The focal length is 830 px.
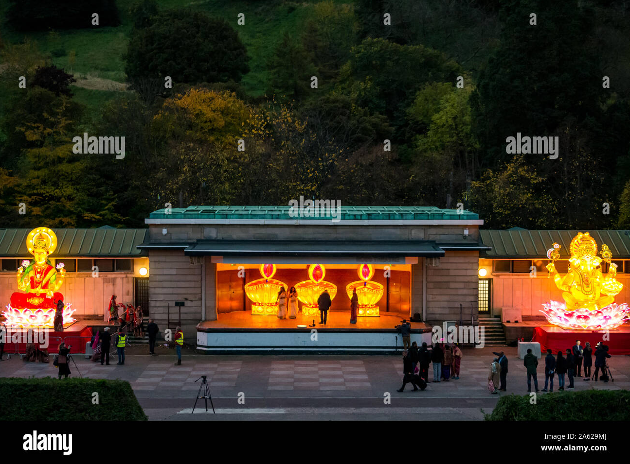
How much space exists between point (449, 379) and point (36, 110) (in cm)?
4817

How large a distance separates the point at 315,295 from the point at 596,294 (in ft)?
42.3

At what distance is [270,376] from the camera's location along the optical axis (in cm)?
3228

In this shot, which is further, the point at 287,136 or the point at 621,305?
the point at 287,136

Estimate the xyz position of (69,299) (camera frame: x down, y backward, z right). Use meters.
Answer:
(3.29, -40.43, -11.95)

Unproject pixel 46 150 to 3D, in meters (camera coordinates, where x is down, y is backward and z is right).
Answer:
(-6.39, -64.93, -20.94)

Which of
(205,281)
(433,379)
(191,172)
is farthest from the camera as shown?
(191,172)

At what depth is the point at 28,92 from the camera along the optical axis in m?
67.4

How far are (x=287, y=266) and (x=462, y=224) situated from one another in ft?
29.5

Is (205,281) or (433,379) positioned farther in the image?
(205,281)

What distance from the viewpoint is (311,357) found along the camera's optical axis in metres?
35.9

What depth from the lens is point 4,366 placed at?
33592 millimetres

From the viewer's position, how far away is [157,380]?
31.4 m

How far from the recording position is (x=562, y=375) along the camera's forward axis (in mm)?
30395

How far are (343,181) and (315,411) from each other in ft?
118

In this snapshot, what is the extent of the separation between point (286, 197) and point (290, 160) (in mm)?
4076

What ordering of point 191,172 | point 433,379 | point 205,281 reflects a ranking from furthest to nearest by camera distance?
point 191,172 → point 205,281 → point 433,379

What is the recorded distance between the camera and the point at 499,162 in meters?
64.8

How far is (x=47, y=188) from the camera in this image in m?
65.2

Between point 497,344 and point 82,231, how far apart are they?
20.9 metres

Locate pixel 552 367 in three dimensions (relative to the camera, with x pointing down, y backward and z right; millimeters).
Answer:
(4907, -30051, 8600)

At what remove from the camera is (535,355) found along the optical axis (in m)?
34.1

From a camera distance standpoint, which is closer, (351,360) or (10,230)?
(351,360)
